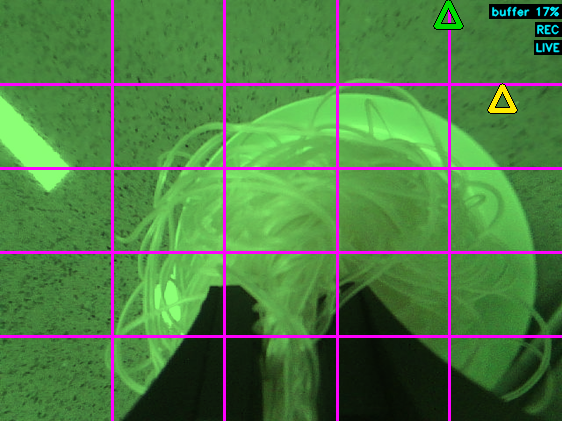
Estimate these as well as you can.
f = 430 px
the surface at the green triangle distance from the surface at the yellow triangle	64 mm
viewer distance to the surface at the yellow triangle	248 mm
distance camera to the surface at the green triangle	269 mm
